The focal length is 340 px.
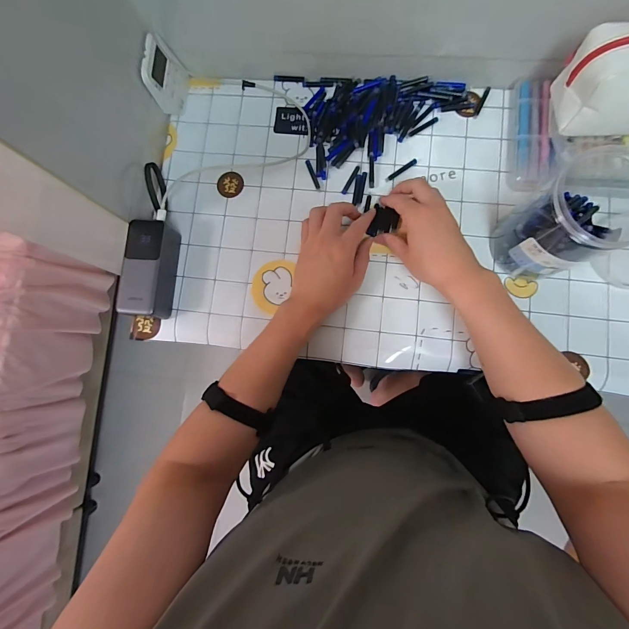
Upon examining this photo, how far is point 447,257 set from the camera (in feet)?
1.276

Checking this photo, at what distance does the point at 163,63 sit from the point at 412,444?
2.166 ft

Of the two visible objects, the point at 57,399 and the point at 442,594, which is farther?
the point at 57,399

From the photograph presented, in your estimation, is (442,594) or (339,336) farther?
(339,336)

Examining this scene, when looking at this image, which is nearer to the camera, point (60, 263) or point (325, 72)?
point (325, 72)

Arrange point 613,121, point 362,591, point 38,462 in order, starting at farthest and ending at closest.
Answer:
point 38,462 > point 613,121 > point 362,591

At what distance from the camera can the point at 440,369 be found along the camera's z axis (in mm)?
469

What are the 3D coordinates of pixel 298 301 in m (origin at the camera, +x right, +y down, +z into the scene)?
(-0.020, -0.016, 0.431)

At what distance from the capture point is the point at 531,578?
0.239 metres

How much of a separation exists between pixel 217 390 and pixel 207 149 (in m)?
0.372

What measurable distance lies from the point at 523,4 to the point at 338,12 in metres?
0.237

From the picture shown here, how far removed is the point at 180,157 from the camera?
52.9 centimetres

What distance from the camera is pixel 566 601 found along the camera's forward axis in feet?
0.736

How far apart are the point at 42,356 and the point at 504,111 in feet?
3.663

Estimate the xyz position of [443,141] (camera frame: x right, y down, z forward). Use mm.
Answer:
(188, -251, 501)

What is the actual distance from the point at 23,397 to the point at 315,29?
3.251ft

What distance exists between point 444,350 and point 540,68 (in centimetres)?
40.3

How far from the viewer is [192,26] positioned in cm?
48.3

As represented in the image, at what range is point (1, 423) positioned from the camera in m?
0.772

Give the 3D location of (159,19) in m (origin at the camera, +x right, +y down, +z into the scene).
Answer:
(-0.211, -0.401, 0.467)

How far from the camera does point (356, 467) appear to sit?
39.8 centimetres

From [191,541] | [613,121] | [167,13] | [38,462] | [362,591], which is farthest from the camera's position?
[38,462]

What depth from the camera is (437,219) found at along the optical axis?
1.301 feet
